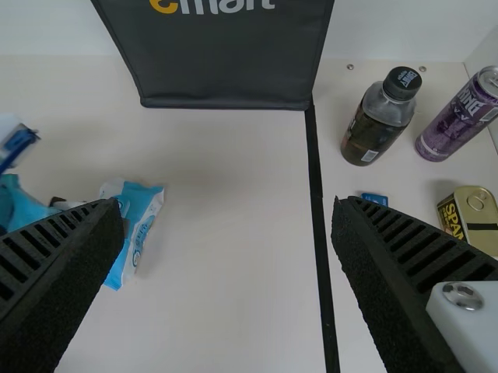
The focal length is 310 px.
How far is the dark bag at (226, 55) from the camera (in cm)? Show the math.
True size ≈ 29.0 cm
Opposite edges: (121, 55), (320, 55)
Size in the image = 320 - 121 = 199 px
Depth = focal length · true size / size in the image = 310 · 29.0 / 199 = 45.2 cm
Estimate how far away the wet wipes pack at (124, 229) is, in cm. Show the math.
True size ≈ 15.4 cm
Opposite edges: (113, 289), (134, 182)
Size in the image = √((134 - 113)² + (289 - 182)²) = 109 px
Depth = focal length · true size / size in the image = 310 · 15.4 / 109 = 43.8 cm
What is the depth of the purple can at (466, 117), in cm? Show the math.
True size ≈ 5.5 cm
Opposite edges: (450, 102), (480, 130)
Size in the image = √((480 - 450)² + (130 - 102)²) = 41 px
Depth = focal length · true size / size in the image = 310 · 5.5 / 41 = 41.6 cm
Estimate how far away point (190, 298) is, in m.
0.408
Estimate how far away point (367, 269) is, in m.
0.084
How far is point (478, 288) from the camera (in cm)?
6.1
